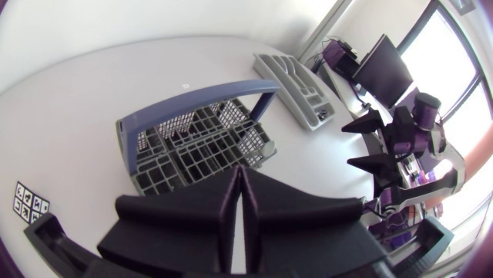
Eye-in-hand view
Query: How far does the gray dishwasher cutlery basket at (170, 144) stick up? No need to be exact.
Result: 9 in
